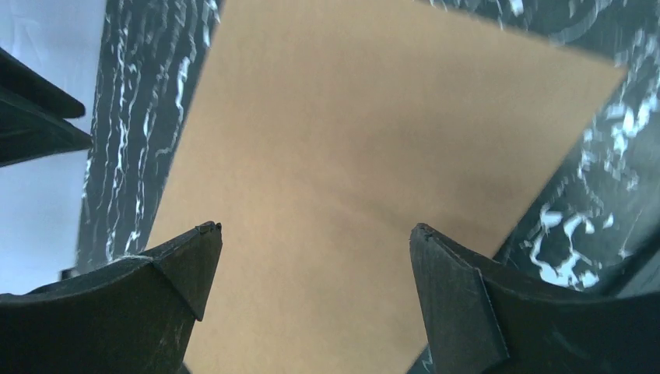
Horizontally, the brown board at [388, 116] is offset from the gripper to the right.
Measured from the camera, the brown board is 22.4 cm away.
